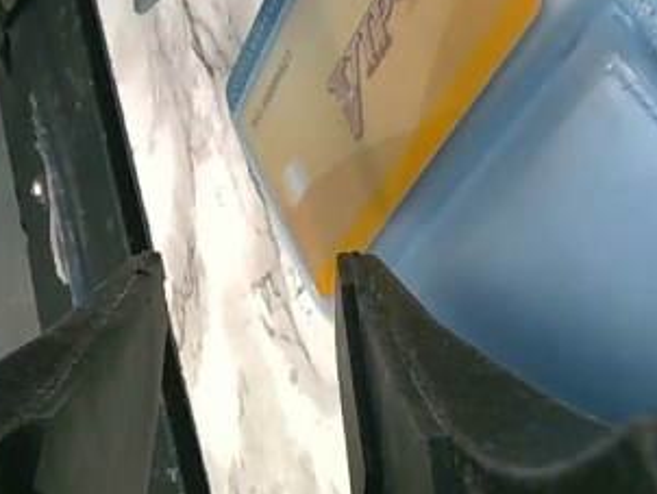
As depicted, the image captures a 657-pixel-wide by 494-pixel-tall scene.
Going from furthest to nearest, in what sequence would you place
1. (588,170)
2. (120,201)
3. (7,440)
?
(120,201) > (588,170) > (7,440)

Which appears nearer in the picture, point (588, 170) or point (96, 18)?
point (588, 170)

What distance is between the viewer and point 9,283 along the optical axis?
18.23 inches

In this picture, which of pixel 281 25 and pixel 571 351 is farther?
pixel 281 25

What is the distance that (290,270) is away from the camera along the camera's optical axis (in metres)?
0.220

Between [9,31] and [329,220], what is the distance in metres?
0.296

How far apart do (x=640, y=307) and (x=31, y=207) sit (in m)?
0.342

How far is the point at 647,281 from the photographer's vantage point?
4.80 inches

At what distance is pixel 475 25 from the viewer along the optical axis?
0.456 feet

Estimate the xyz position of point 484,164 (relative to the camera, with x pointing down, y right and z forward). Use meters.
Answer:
(-0.014, 0.026, 0.144)

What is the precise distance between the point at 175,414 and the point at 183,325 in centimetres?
4.4

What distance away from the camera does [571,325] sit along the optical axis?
5.32 inches

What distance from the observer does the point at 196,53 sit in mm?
249

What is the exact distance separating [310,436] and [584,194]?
11.7 cm

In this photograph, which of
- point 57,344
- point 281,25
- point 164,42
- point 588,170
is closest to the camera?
point 57,344

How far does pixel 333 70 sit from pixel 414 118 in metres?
0.027

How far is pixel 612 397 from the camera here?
0.424 feet

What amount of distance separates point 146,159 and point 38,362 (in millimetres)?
203

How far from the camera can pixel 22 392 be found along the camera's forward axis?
8.7 cm

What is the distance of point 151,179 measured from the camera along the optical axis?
290 mm

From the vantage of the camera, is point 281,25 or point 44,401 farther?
point 281,25

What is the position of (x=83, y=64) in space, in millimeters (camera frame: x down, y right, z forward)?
(-75, -101, 341)

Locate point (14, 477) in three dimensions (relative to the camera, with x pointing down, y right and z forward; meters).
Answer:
(0.018, -0.025, 0.069)
